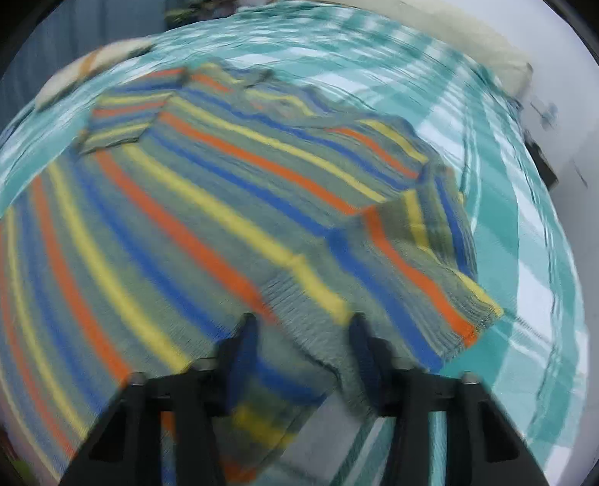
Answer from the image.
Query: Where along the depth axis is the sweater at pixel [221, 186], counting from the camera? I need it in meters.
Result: About 0.164 m from the camera.
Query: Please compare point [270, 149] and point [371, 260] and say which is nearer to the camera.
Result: Point [371, 260] is closest.
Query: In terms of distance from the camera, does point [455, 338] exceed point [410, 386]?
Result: yes
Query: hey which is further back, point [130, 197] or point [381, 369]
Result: Farther: point [130, 197]
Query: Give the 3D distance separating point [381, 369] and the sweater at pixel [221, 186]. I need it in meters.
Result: Straight line: 0.153 m.
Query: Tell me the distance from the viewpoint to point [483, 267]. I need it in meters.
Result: 0.166 m or so.
